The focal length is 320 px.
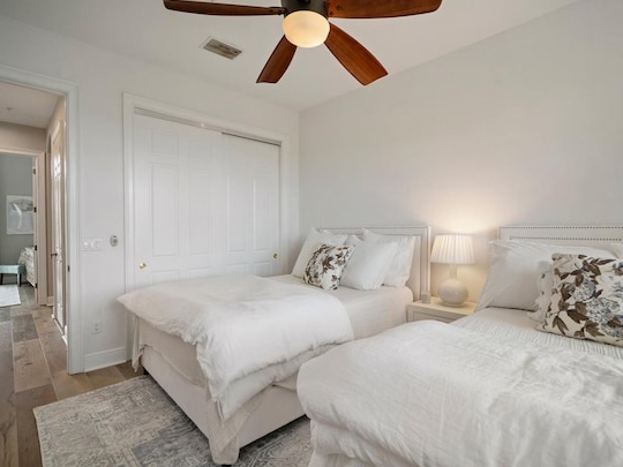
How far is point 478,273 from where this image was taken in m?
2.50

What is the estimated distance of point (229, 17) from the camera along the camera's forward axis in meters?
2.30

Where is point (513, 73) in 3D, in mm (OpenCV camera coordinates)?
(1512, -1195, 2302)

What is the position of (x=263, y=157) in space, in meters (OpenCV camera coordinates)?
(-0.56, -0.90, 3.81)

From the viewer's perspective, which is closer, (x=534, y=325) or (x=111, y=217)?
(x=534, y=325)

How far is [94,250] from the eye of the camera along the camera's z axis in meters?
2.70

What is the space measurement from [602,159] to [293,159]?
302 centimetres

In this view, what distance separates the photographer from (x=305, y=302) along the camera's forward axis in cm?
191

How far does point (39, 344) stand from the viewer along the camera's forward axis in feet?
10.8

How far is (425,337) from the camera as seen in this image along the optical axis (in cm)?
116

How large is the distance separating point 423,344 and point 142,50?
10.1ft

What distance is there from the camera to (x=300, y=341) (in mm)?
1757

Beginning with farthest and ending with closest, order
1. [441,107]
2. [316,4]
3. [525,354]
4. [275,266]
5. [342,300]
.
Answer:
[275,266], [441,107], [342,300], [316,4], [525,354]

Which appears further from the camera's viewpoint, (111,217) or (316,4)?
(111,217)

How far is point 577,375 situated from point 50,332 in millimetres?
4611

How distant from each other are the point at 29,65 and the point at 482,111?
3428 mm

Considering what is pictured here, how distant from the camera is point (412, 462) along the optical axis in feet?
2.60

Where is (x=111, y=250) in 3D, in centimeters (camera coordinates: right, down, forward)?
(-168, 15, 278)

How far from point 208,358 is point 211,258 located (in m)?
1.97

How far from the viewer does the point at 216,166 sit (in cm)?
339

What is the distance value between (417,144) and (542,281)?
168cm

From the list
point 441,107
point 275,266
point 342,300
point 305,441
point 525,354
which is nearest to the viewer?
point 525,354

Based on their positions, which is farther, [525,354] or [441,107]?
[441,107]
